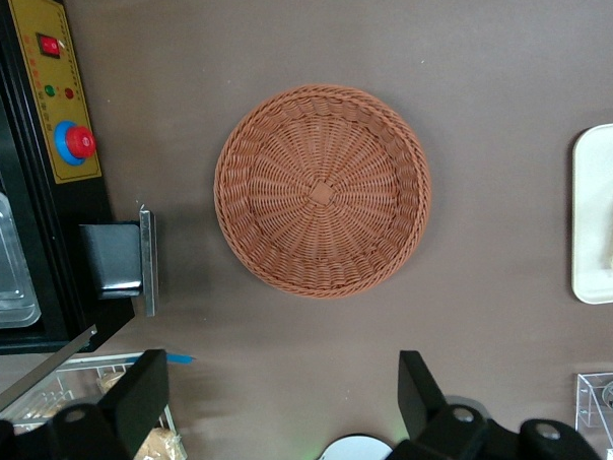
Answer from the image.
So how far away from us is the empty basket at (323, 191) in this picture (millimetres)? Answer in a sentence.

The empty basket at (323, 191) has a depth from the camera of 570 millimetres.

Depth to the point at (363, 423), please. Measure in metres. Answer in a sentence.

In camera coordinates, the point at (363, 423) has a depth of 0.690 metres.

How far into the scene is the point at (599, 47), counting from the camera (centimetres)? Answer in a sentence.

The camera is separated from the point at (599, 47) by 49.9 centimetres.

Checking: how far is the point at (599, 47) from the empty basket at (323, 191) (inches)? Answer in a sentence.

A string stretched from the point at (599, 47) to the empty basket at (323, 191) would measure 15.9 inches.

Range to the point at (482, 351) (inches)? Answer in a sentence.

Measured from the camera, the point at (482, 351) is 24.8 inches away.

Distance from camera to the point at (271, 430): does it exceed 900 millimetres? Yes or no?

No.

